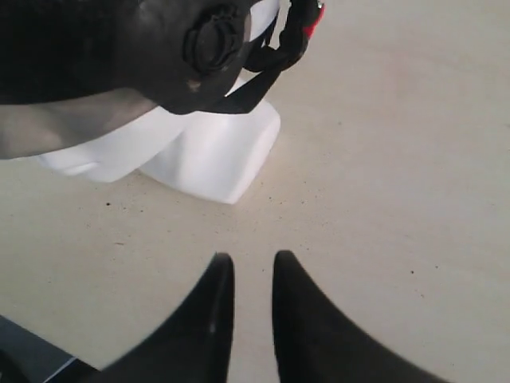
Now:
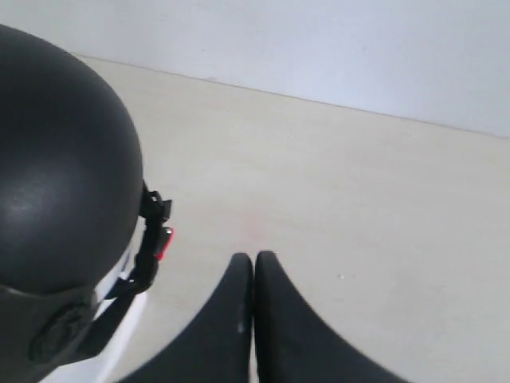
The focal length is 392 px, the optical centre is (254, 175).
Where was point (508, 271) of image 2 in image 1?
out of view
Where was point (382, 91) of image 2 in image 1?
out of view
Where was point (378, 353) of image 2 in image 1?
out of view
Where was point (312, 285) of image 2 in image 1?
[471, 129]
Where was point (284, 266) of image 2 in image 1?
[436, 106]
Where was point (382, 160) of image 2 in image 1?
out of view
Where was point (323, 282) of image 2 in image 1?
[486, 128]
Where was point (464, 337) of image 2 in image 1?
out of view
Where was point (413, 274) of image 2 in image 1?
out of view
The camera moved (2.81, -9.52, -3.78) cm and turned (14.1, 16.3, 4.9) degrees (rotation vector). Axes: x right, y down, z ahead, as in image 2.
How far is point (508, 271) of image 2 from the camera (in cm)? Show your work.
Same point in image 1: out of view, so can't triangulate
Estimated depth: about 55.0 cm
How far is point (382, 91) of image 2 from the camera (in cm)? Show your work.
Same point in image 1: out of view, so can't triangulate
Estimated depth: about 62.8 cm
